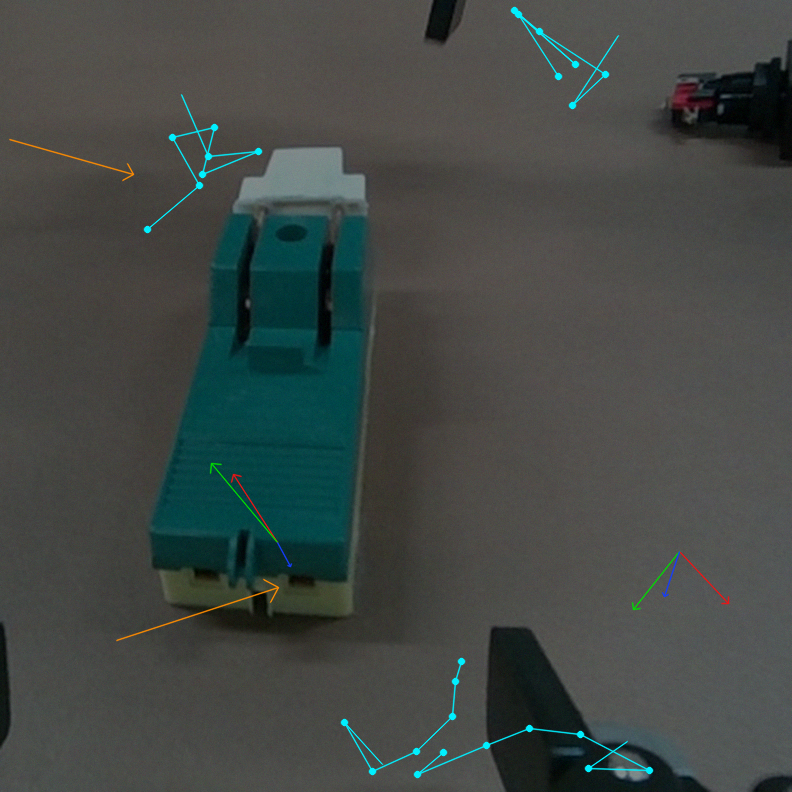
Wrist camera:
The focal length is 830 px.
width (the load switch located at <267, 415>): 4.3 cm
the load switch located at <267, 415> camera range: 19.8 cm
